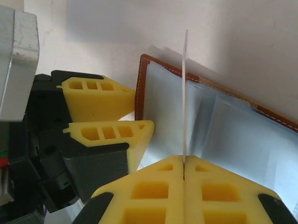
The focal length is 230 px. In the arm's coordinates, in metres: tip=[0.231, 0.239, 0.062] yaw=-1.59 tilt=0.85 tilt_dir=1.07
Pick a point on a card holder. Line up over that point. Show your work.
Card holder: at (259, 144)
Going straight down, the gripper lands at: (244, 139)
Error right in the picture ≈ 0.009 m
Error up in the picture ≈ -0.001 m
Picture right, in the arm's axes = (cos(yaw), sin(yaw)) = (cos(-1.59), sin(-1.59)) = (-0.019, -1.000)
Picture up, in the arm's axes = (-sin(yaw), cos(yaw)) = (1.000, -0.019)
Move = error right * picture right + error up * picture up = 0.009 * (-0.019, -1.000) + (-0.001) * (1.000, -0.019) = (-0.001, -0.009) m
Target = tip + move = (0.231, 0.239) + (-0.001, -0.009) = (0.230, 0.230) m
Length of the move = sqrt((-0.001)^2 + (-0.009)^2) = 0.009 m
Lined up already (within 0.02 m)? 0.009 < 0.02, so yes
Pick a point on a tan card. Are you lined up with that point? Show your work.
Tan card: at (184, 96)
Going straight down, the gripper lands at: (244, 139)
Error right in the picture ≈ -0.041 m
Error up in the picture ≈ 0.019 m
Picture right, in the arm's axes = (cos(yaw), sin(yaw)) = (cos(-1.59), sin(-1.59)) = (-0.019, -1.000)
Picture up, in the arm's axes = (-sin(yaw), cos(yaw)) = (1.000, -0.019)
Move = error right * picture right + error up * picture up = -0.041 * (-0.019, -1.000) + 0.019 * (1.000, -0.019) = (0.020, 0.041) m
Target = tip + move = (0.231, 0.239) + (0.020, 0.041) = (0.251, 0.280) m
Length of the move = sqrt(0.020^2 + 0.041^2) = 0.046 m
Lined up (within 0.02 m)? 0.046 >= 0.02, so no
